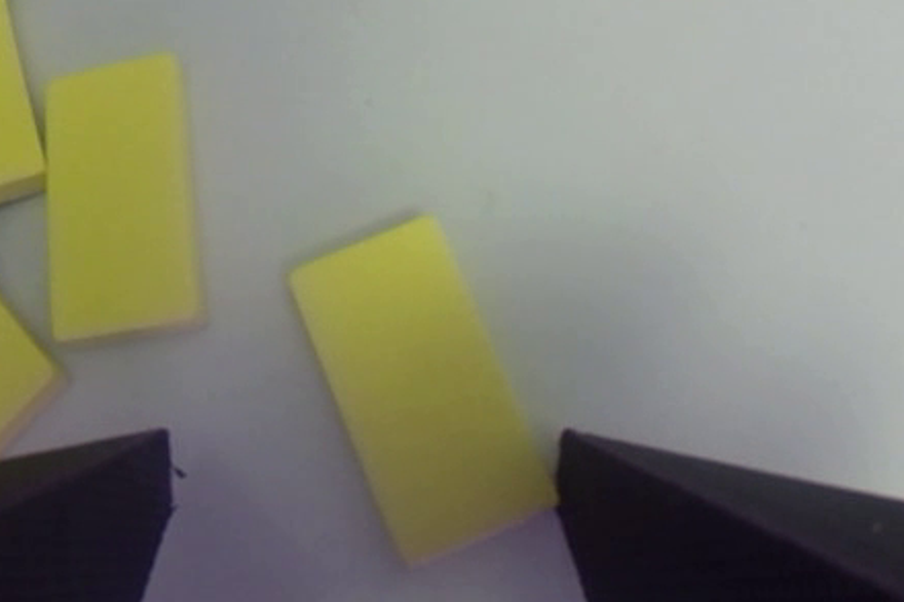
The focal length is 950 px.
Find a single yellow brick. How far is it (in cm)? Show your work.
Pixel: (413, 383)
Opposite edges: (356, 241), (483, 533)
Apparent size = √((483 − 356)² + (533 − 241)²) = 318 px
Physical size ≈ 4.1 cm
Depth = focal length × physical size ÷ apparent size = 950 × 4.1 ÷ 318 = 12.2 cm
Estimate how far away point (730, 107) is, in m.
0.13
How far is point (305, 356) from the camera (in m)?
0.12
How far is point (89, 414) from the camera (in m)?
0.12
